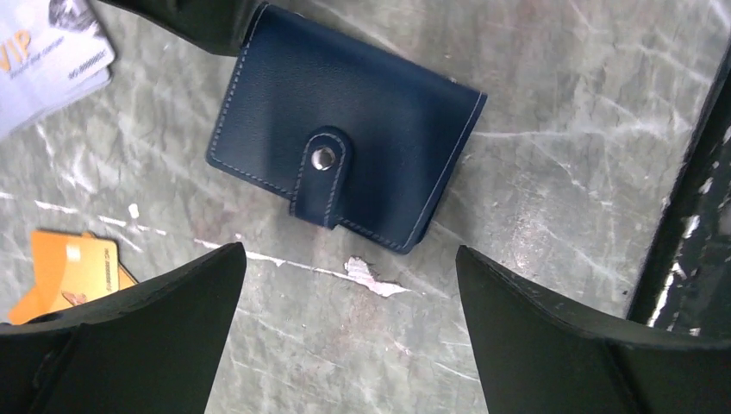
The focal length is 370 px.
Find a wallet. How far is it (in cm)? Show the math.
Position in the image: (346, 124)
Edge pixels: (228, 86), (447, 179)
Size in the image = √((447 − 228)² + (179 − 86)²) = 238 px
Real size ≈ 10.5 cm
Depth = focal length × real size ÷ size in the image = 370 × 10.5 ÷ 238 = 16.3 cm
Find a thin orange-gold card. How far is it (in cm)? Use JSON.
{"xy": [74, 259], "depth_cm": 21.0}
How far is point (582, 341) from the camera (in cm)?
6.4
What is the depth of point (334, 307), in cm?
19.5
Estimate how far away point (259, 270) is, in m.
0.197
